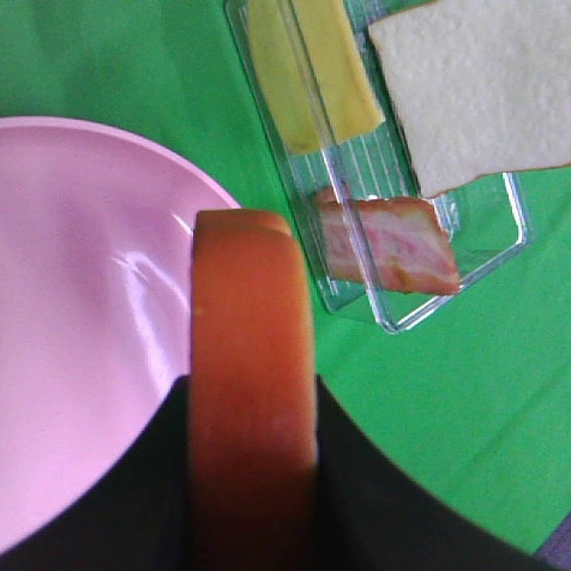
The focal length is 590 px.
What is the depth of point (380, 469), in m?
0.08
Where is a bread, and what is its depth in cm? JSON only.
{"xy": [252, 458], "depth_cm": 8.0}
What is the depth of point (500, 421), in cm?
40.9
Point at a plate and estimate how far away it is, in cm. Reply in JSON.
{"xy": [25, 240], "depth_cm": 23.1}
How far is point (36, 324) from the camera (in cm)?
23.3
